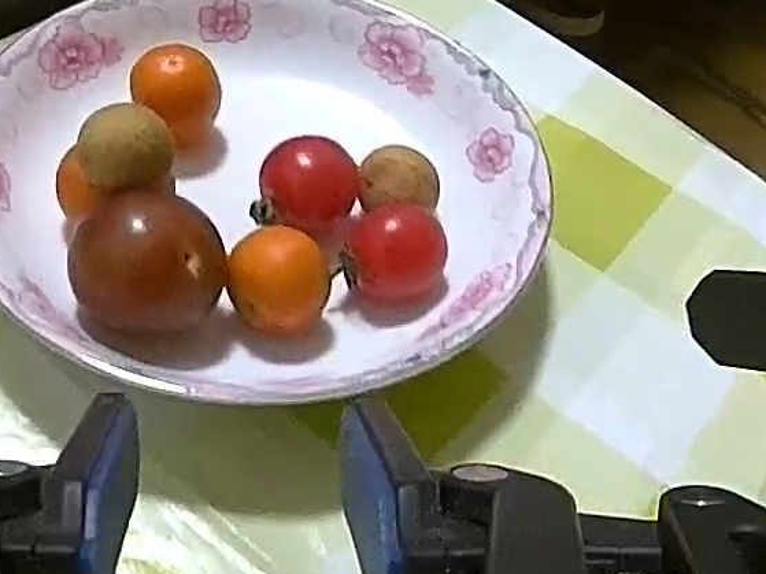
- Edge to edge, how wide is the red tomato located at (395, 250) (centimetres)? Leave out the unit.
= 2.9
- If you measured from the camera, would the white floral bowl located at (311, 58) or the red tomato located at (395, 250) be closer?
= red tomato
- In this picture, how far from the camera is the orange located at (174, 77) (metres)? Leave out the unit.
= 0.322
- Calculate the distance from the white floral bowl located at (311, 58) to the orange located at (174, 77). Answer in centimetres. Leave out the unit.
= 6.3
